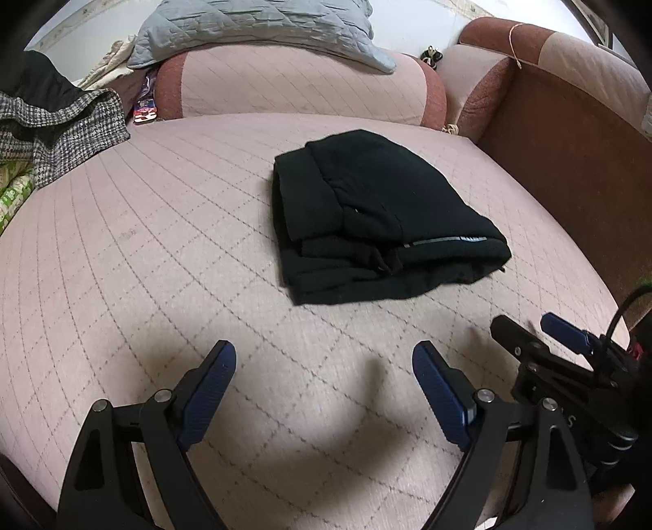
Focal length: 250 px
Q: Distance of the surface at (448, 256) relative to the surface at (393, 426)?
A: About 5 inches, straight-line.
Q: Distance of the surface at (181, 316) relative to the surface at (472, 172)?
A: About 20 inches, straight-line.
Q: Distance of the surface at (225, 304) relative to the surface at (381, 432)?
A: About 5 inches, straight-line.
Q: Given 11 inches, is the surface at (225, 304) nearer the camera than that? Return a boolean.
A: True
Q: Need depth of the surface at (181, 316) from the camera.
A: Around 6 inches.
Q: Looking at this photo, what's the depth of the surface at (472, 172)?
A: Roughly 15 inches.
